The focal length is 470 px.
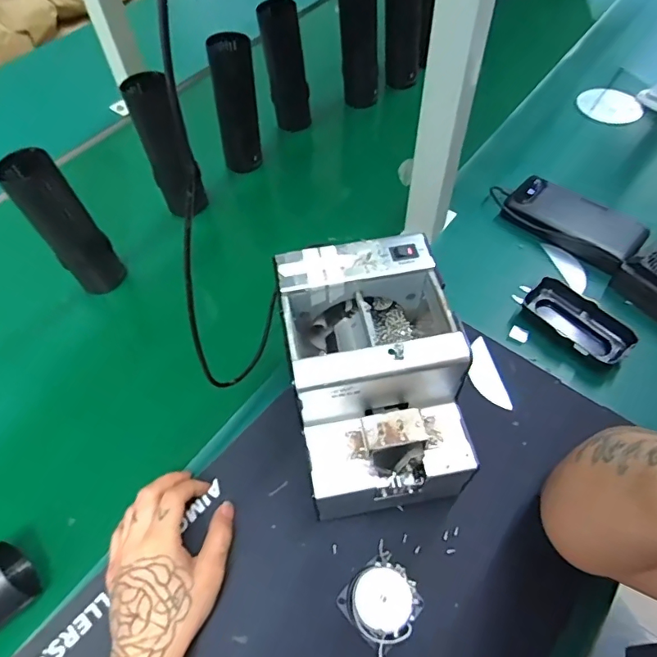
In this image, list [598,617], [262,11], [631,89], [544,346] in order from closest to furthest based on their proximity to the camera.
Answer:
[598,617]
[544,346]
[262,11]
[631,89]

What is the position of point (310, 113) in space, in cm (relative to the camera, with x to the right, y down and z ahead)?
(-3.0, -34.6, 76.8)

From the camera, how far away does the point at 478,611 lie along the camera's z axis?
1.187ft

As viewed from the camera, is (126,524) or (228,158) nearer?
(126,524)

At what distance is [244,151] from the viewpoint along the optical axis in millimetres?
679

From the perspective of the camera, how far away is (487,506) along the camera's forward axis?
407mm

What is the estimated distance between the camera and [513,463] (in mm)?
427

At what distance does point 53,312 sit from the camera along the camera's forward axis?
0.605 meters

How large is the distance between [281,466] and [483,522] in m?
0.182

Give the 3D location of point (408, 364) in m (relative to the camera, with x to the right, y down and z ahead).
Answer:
(0.054, 0.025, 0.322)

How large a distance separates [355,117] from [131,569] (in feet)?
2.395

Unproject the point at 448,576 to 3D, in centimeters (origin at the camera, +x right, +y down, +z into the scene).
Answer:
(9.6, 19.9, 37.7)

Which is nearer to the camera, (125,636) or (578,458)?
(578,458)

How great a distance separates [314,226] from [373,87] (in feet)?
0.794

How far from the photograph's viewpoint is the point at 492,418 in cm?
45.4

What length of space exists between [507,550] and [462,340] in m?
0.193

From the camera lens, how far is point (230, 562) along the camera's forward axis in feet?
1.263

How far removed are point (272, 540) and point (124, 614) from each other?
0.121 metres

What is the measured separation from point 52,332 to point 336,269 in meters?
0.441

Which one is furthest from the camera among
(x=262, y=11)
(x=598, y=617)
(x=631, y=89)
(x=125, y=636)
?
(x=631, y=89)

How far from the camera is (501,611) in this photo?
361 millimetres

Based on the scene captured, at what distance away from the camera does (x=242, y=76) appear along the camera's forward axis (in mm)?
620

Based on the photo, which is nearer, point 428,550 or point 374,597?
point 374,597
